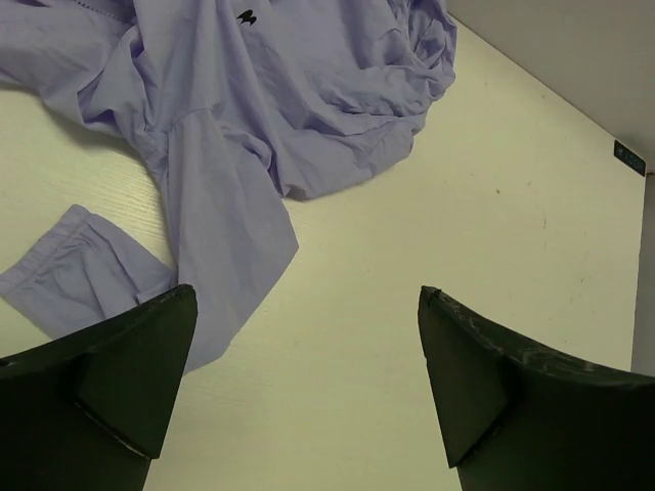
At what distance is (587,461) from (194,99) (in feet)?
1.181

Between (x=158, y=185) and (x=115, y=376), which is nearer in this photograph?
(x=115, y=376)

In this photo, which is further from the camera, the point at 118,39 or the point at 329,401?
the point at 329,401

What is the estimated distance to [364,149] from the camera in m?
0.447

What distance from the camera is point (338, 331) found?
454 millimetres

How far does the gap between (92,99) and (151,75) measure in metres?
0.055

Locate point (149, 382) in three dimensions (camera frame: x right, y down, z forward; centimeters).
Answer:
(-4.7, 3.7, 11.0)

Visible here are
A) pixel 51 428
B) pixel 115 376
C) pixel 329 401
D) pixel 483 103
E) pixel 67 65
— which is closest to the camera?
pixel 51 428

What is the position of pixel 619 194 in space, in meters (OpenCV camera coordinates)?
(0.552, -0.100, 0.731)

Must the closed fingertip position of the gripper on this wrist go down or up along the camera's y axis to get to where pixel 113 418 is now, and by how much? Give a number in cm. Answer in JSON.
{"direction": "down", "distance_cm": 2.2}

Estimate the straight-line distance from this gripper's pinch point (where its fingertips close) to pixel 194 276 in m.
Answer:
0.214

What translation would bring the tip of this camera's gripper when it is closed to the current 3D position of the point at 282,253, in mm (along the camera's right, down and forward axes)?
(-32, -13, 262)

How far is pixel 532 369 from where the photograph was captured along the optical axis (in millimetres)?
71

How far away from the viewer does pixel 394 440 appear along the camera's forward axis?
1.566 ft

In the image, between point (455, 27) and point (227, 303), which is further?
point (455, 27)

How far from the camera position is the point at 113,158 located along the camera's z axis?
36.6 centimetres

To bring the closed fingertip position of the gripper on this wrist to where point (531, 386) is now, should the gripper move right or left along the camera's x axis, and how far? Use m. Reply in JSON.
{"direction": "right", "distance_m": 0.042}

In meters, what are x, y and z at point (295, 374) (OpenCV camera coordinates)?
(-0.026, 0.134, 0.428)

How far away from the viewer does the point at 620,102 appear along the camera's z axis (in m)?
0.658

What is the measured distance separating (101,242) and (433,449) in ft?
1.469

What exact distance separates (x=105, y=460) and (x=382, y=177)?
0.447m

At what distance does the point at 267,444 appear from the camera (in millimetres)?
410

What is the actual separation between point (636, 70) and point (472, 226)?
0.348 metres

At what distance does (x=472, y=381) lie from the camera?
96mm

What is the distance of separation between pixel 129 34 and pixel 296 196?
0.215 metres

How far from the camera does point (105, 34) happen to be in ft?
1.194

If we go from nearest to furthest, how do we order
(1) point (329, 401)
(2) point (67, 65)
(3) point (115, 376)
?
(3) point (115, 376) < (2) point (67, 65) < (1) point (329, 401)
